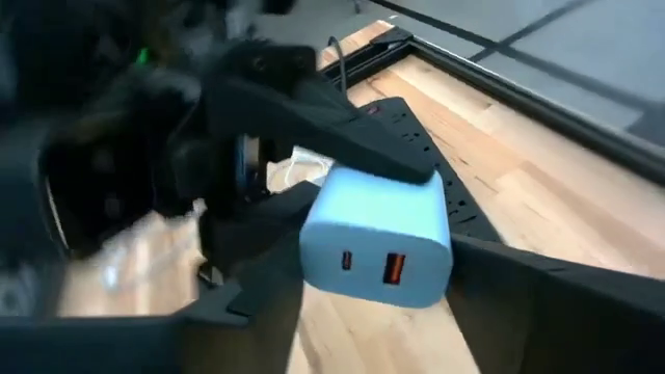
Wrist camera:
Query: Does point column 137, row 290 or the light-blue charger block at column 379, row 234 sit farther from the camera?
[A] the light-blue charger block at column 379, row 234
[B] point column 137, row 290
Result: B
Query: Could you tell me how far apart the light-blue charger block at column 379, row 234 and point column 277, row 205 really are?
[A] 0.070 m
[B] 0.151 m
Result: A
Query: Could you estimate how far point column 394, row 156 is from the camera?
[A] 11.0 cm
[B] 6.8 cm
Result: A
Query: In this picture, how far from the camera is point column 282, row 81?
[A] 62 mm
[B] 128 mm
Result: B
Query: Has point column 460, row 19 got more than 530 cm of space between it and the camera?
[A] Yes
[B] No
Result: B
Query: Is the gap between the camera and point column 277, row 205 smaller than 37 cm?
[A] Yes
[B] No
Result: A
